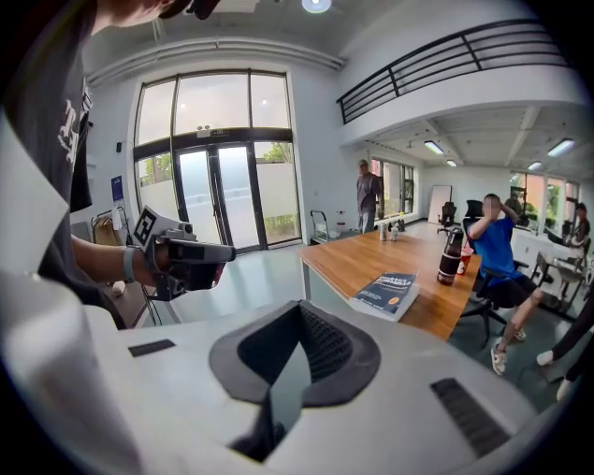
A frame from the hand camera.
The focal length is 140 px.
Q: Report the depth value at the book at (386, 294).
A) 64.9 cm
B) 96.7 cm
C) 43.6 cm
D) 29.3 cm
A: C) 43.6 cm
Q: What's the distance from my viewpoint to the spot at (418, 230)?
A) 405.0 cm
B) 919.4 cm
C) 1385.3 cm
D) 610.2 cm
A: A) 405.0 cm
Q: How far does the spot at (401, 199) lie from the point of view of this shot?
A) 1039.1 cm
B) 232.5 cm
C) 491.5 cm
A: C) 491.5 cm
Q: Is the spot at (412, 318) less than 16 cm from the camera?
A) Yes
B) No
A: B) No
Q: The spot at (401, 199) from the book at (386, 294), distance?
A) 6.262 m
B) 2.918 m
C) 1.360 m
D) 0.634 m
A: A) 6.262 m
